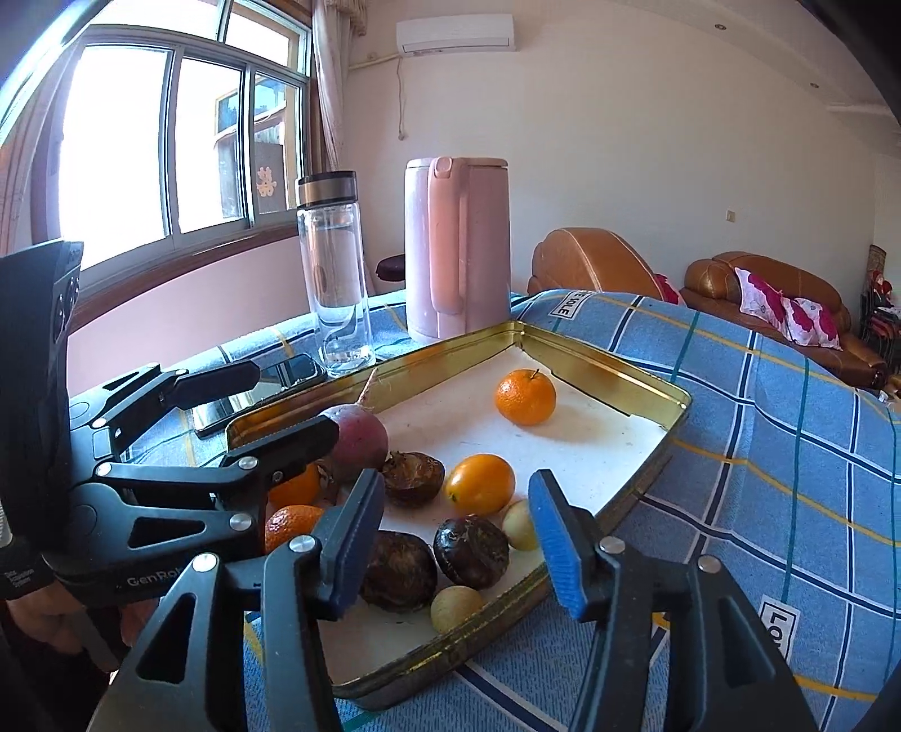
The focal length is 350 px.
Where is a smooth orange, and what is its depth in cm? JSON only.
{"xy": [479, 485], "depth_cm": 17.9}
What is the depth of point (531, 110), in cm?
173.4
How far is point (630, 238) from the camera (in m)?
2.09
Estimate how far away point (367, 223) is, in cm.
230.9
